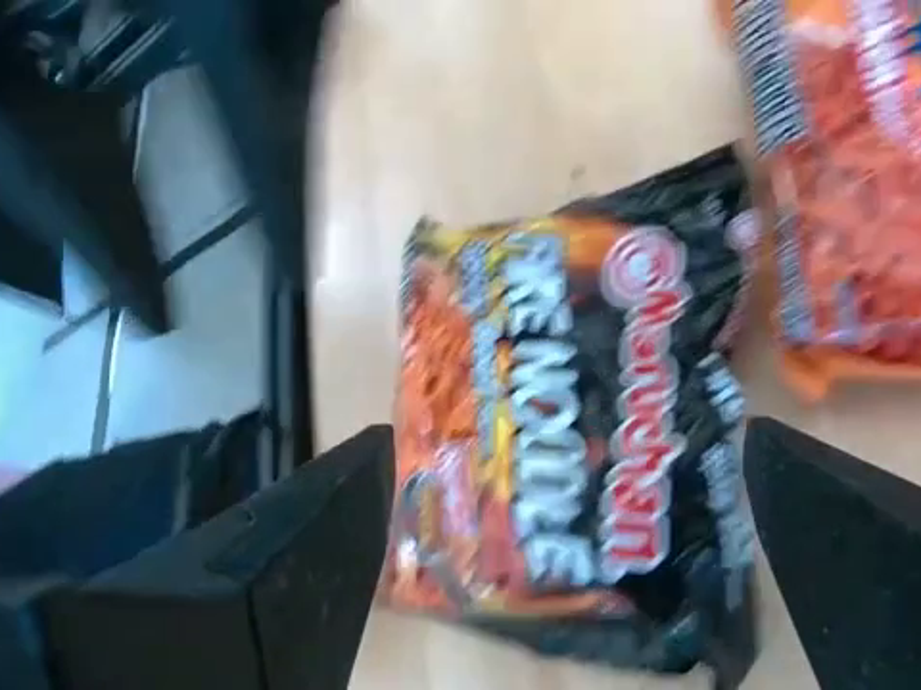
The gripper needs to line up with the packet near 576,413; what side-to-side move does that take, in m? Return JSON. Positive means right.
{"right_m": 0.008}
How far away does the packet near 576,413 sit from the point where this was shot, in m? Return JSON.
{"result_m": 0.163}
